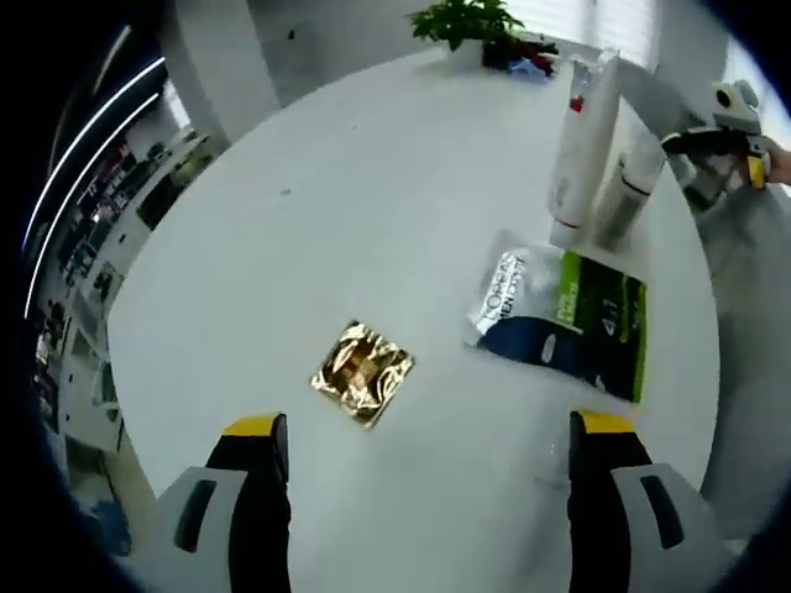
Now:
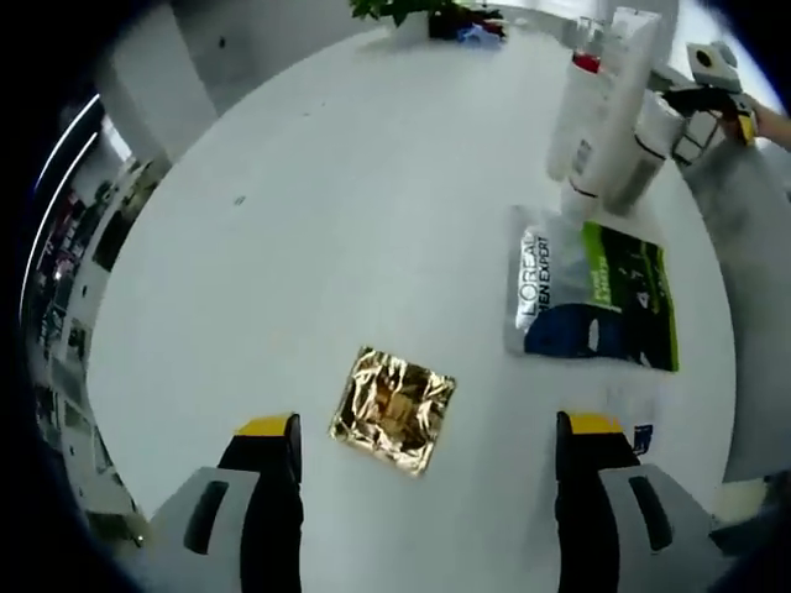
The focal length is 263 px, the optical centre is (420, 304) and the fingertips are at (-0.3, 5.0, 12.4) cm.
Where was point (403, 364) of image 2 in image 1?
[378, 338]
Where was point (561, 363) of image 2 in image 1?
[511, 365]
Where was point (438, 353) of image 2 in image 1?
[406, 335]
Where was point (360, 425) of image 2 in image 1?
[334, 379]
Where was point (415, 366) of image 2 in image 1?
[387, 341]
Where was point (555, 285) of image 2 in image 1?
[519, 300]
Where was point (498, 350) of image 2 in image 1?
[456, 342]
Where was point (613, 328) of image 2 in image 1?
[571, 346]
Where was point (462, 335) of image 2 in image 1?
[429, 325]
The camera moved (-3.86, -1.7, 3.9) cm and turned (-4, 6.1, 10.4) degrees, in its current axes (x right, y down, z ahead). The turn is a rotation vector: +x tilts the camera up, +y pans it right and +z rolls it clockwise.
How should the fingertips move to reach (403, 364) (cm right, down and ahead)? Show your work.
In image 1: (378, 338)
Lens distortion: small
Corrected for the turn = (378, 338) rotated by (4, -6.1, -10.4) degrees = (355, 330)
Shift in x = 355 - 403 = -48 px
Pixels from centre = 355 - 420 = -65 px
Depth = (focal length * move right - pixels from centre * move ahead) / shift = (263 * (-3.86) - (-65) * 3.9) / (-48) = (-1015.18 - (-253.5)) / (-48) = -761.68 / (-48) = 15.9 cm
Right of the camera = (x - centre x) * depth / focal length = (403 - 420) * 15.9 / 263 = -1.0 cm
Down from the camera = (y - centre y) * depth / focal length = (364 - 304) * 15.9 / 263 = 3.6 cm
Offset = (right, down, depth) - fingertips = (-1.0, 3.6, 15.9) - (-0.3, 5.0, 12.4) = (-0.7, -1.4, 3.5) cm
Would the fingertips close on that exact spot? no
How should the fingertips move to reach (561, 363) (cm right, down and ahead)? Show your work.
In image 1: (511, 365)
Lens distortion: too large to triangulate
Estimated depth ≈ 14.6 cm
Right of the camera ≈ 8.9 cm
Down from the camera ≈ 3.7 cm
Offset = (right, down, depth) - fingertips = (8.9, 3.7, 14.6) - (-0.3, 5.0, 12.4) = (9.2, -1.3, 2.2) cm
Would the fingertips close on that exact spot? no
